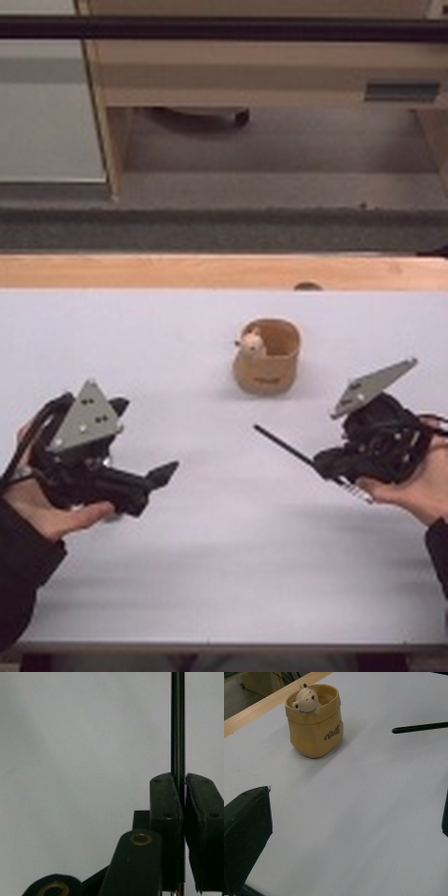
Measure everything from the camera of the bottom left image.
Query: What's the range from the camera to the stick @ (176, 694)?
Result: About 0.088 m
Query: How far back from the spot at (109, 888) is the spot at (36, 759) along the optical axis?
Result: About 0.162 m
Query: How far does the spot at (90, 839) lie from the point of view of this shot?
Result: About 0.187 m
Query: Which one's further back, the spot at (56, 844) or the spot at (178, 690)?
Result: The spot at (56, 844)
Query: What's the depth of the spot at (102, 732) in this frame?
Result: About 0.210 m
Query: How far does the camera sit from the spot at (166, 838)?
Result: About 0.074 m
